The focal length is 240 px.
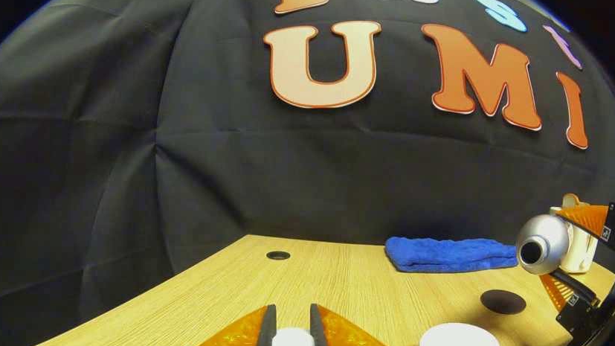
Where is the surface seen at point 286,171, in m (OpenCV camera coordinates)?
(-0.055, -0.005, 0.637)

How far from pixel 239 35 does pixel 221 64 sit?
13.5 centimetres

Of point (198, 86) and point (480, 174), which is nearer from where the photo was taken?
point (480, 174)

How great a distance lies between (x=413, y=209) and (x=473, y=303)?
33.5 centimetres

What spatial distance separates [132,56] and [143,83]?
111 millimetres

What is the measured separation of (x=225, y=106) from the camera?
63.7 centimetres

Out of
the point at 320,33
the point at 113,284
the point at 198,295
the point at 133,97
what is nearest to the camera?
the point at 198,295

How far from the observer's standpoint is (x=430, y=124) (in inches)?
21.39

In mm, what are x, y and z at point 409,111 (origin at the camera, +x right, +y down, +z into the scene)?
(259, -187, 554)

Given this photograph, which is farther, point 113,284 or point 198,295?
point 113,284

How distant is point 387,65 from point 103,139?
2.415 ft

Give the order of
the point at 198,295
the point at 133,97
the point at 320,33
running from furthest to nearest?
1. the point at 320,33
2. the point at 133,97
3. the point at 198,295

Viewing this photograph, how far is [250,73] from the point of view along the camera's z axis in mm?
629

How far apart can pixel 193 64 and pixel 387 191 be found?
0.709 metres

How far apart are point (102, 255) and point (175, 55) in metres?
0.701

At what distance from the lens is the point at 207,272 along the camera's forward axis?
0.387 meters

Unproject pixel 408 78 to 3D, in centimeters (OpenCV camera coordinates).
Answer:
(26.4, -29.0, 54.3)

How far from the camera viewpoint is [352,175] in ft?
1.992

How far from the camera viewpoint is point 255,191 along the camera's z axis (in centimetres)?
65.5

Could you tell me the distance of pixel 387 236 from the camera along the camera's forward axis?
606 mm

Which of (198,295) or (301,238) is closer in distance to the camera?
(198,295)

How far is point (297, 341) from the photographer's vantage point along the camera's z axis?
0.288 feet

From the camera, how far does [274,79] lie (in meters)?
0.629
